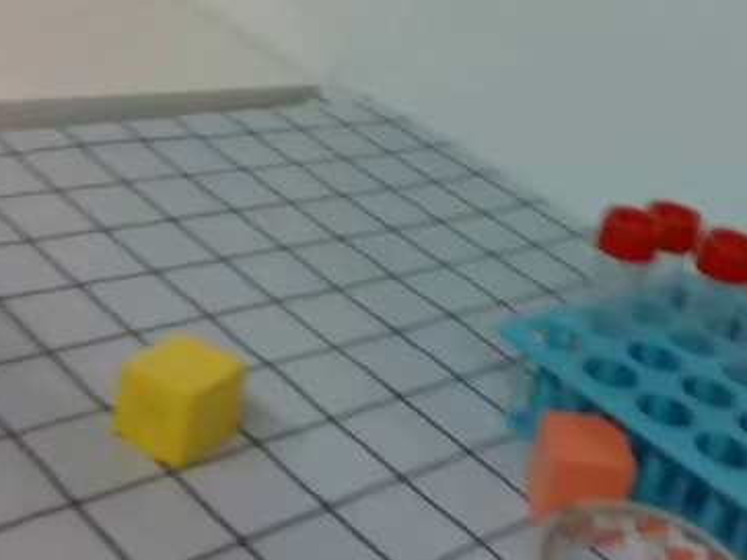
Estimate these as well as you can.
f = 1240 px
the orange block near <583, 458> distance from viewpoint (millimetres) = 418
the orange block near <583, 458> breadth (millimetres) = 36
